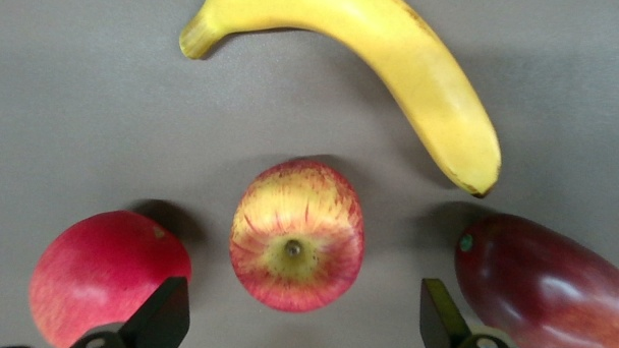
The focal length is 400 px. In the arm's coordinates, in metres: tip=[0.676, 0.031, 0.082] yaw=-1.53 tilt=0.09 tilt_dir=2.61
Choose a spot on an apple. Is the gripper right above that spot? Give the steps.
Apple: pixel (296, 233)
Where the gripper would land: (309, 272)
Gap right in the image ≈ -0.005 m
Gap up in the image ≈ 0.020 m
Image right, in the arm's axes = (cos(yaw), sin(yaw)) = (cos(-1.53), sin(-1.53)) = (0.041, -0.999)
Image up, in the arm's axes = (-sin(yaw), cos(yaw)) = (0.999, 0.041)
Move = gap right · image right + gap up · image up = -0.005 · (0.041, -0.999) + 0.020 · (0.999, 0.041) = (0.020, 0.006) m
Target = tip + move = (0.676, 0.031) + (0.020, 0.006) = (0.696, 0.037) m
Distance to move = √(0.020² + 0.006²) = 0.021 m
Lined up (within 0.02 m)? 0.021 ≥ 0.02, so no
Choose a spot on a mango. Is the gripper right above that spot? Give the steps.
Mango: pixel (554, 291)
Where the gripper would land: (309, 272)
Gap right in the image ≈ 0.120 m
Gap up in the image ≈ -0.014 m
Image right, in the arm's axes = (cos(yaw), sin(yaw)) = (cos(-1.53), sin(-1.53)) = (0.041, -0.999)
Image up, in the arm's axes = (-sin(yaw), cos(yaw)) = (0.999, 0.041)
Move = gap right · image right + gap up · image up = 0.120 · (0.041, -0.999) + (-0.014) · (0.999, 0.041) = (-0.009, -0.120) m
Target = tip + move = (0.676, 0.031) + (-0.009, -0.120) = (0.667, -0.089) m
Distance to move = √((-0.009)² + (-0.120)²) = 0.120 m
Lined up (within 0.02 m)? 0.120 ≥ 0.02, so no
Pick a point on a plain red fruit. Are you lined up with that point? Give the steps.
Plain red fruit: pixel (105, 275)
Where the gripper would land: (309, 272)
Gap right in the image ≈ -0.101 m
Gap up in the image ≈ -0.002 m
Image right, in the arm's axes = (cos(yaw), sin(yaw)) = (cos(-1.53), sin(-1.53)) = (0.041, -0.999)
Image up, in the arm's axes = (-sin(yaw), cos(yaw)) = (0.999, 0.041)
Move = gap right · image right + gap up · image up = -0.101 · (0.041, -0.999) + (-0.002) · (0.999, 0.041) = (-0.006, 0.101) m
Target = tip + move = (0.676, 0.031) + (-0.006, 0.101) = (0.670, 0.132) m
Distance to move = √((-0.006)² + 0.101²) = 0.101 m
Lined up (within 0.02 m)? 0.101 ≥ 0.02, so no
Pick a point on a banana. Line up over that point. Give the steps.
Banana: pixel (378, 55)
Where the gripper would land: (309, 272)
Gap right in the image ≈ 0.035 m
Gap up in the image ≈ 0.102 m
Image right, in the arm's axes = (cos(yaw), sin(yaw)) = (cos(-1.53), sin(-1.53)) = (0.041, -0.999)
Image up, in the arm's axes = (-sin(yaw), cos(yaw)) = (0.999, 0.041)
Move = gap right · image right + gap up · image up = 0.035 · (0.041, -0.999) + 0.102 · (0.999, 0.041) = (0.103, -0.031) m
Target = tip + move = (0.676, 0.031) + (0.103, -0.031) = (0.779, 0.000) m
Distance to move = √(0.103² + (-0.031)²) = 0.108 m
Lined up to begin with (within 0.02 m)? 0.108 ≥ 0.02, so no
